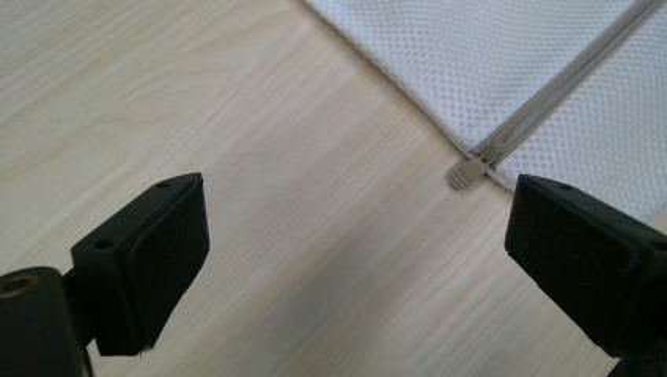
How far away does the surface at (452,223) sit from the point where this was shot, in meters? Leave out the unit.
0.171
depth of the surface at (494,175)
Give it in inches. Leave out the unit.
6.9
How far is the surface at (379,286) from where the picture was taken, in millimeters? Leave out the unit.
163
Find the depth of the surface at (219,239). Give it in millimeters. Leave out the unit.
166
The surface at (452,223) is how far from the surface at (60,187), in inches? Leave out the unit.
7.8
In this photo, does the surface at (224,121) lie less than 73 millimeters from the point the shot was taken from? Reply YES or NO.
NO
